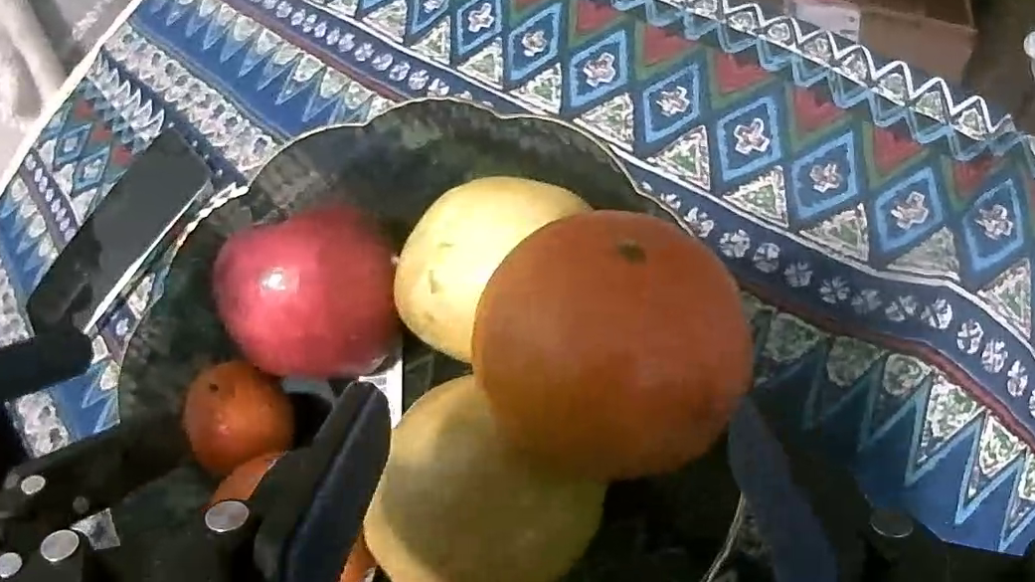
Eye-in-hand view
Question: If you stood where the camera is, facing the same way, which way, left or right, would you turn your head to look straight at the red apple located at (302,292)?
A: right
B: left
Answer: B

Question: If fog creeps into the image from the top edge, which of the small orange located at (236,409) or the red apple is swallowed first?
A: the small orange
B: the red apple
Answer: B

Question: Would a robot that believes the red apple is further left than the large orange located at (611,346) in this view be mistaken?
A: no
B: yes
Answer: A

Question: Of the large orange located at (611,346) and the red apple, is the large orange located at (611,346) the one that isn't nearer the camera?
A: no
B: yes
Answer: A

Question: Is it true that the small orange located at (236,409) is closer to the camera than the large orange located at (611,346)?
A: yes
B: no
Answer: B

